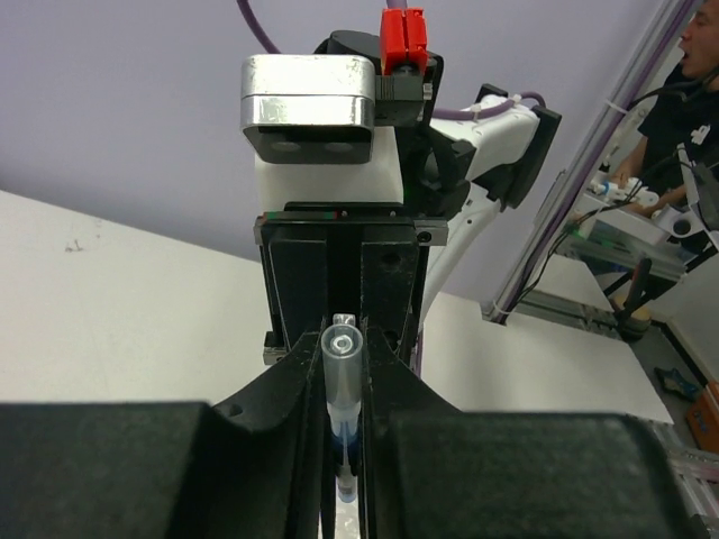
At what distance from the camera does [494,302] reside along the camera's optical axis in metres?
0.85

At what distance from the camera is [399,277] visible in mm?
169

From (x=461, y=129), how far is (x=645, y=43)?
0.41m

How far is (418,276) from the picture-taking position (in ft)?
0.68

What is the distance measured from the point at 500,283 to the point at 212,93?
611 millimetres

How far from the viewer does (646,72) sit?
1.950ft

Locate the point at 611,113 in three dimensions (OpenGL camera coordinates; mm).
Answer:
(359, 233, -634)

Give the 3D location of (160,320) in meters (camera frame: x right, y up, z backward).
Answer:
(-0.299, -0.069, -0.631)

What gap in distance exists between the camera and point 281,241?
16.3 cm

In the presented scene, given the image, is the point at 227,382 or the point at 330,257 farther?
the point at 227,382

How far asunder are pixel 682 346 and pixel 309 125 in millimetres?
2955

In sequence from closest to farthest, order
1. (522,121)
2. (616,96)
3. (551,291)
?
(522,121) → (616,96) → (551,291)

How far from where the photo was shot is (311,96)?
13.2 cm

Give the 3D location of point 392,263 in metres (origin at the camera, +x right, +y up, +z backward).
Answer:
(0.010, 0.004, -0.167)

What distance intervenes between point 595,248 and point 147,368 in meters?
1.19

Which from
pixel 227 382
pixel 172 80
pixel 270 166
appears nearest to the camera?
pixel 270 166

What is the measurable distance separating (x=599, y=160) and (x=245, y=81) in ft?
2.23

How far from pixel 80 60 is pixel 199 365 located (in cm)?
51.9

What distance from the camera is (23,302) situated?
1.933 ft

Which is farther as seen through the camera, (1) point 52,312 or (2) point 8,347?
(1) point 52,312

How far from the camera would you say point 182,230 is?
833 mm

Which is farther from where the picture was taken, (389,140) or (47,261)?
(47,261)

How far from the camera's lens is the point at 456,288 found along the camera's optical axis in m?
0.87
